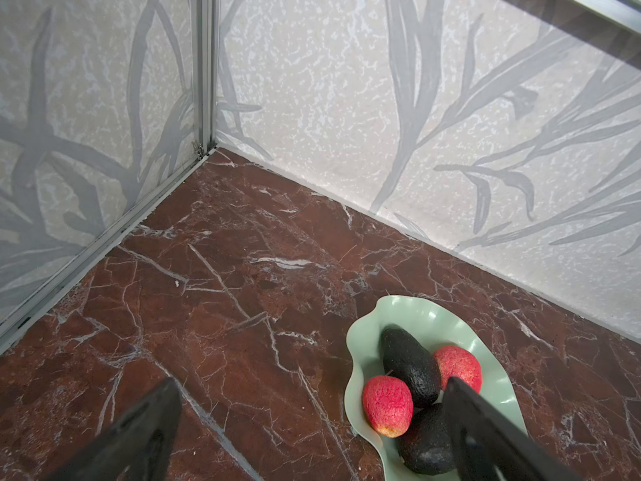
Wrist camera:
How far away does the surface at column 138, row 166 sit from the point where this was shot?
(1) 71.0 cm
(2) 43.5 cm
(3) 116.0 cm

2

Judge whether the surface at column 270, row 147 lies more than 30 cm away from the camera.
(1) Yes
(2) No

1

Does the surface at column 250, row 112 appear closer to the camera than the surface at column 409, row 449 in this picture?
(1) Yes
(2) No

2

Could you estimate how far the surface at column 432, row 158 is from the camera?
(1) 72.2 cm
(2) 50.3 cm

2

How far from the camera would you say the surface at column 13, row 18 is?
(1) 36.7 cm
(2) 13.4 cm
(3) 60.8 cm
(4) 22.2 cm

4

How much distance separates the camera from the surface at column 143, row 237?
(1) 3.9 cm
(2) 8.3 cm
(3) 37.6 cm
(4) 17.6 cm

3

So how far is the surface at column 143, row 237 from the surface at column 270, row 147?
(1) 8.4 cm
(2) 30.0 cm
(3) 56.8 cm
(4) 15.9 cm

2

